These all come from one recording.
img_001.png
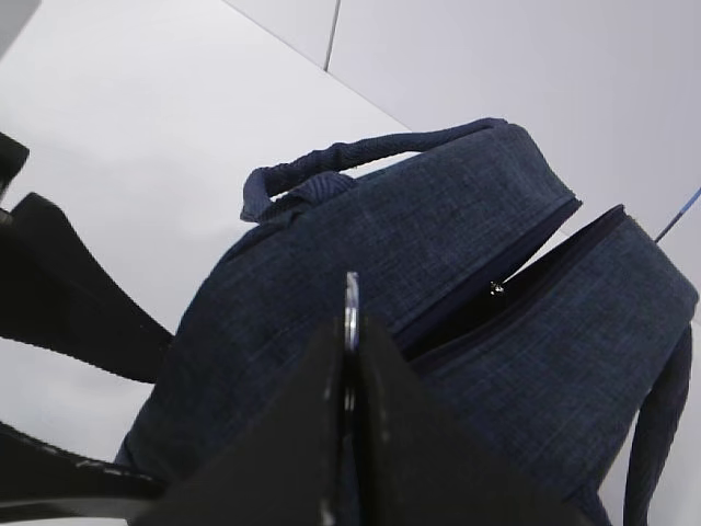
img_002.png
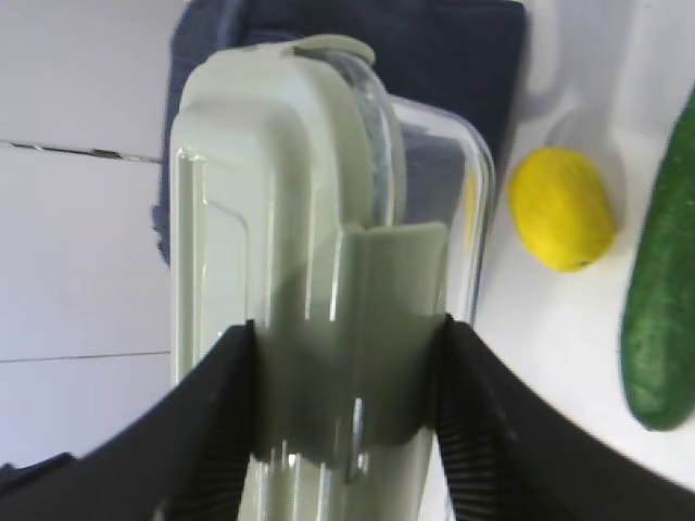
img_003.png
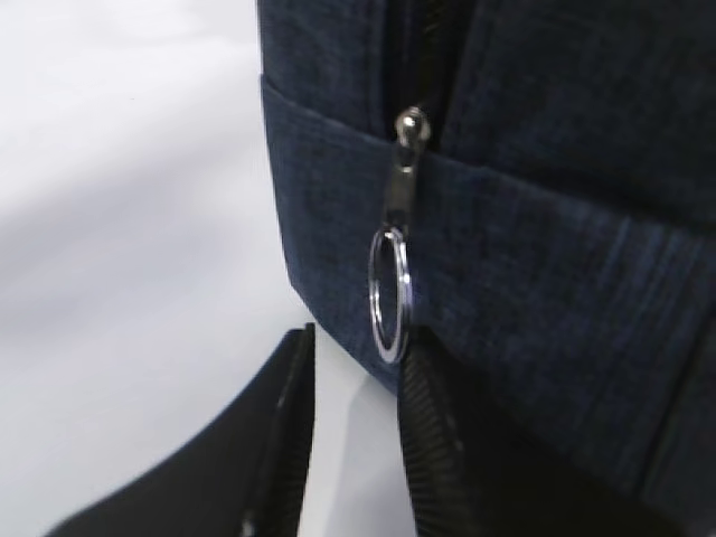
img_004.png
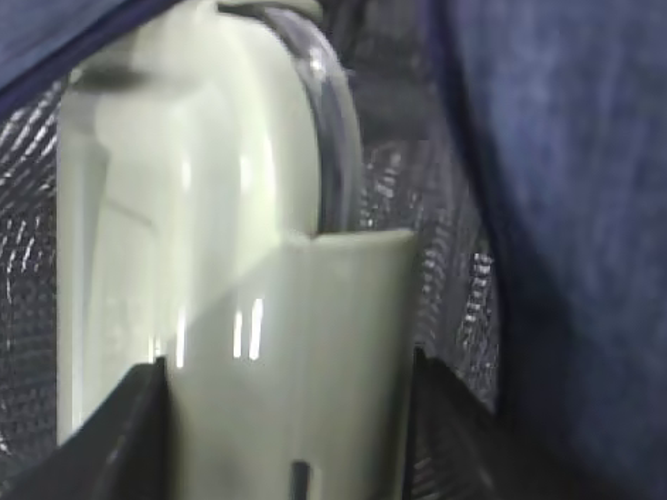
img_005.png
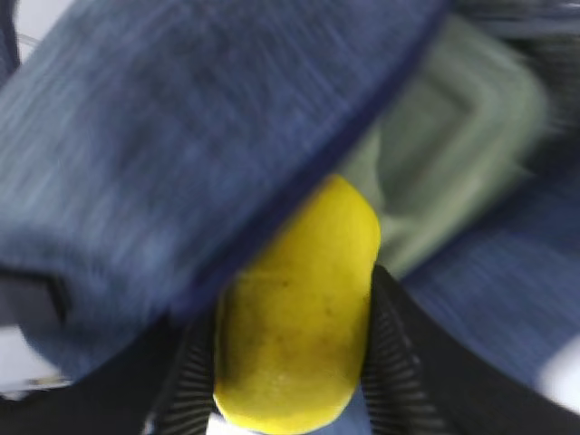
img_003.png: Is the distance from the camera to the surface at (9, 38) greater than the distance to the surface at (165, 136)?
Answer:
Yes.
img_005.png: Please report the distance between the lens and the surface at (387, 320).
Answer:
It's about 8.9 centimeters away.
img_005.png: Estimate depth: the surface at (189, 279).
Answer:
That's 9.5 centimeters.
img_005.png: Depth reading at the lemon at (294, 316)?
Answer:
The depth is 10.1 centimeters.
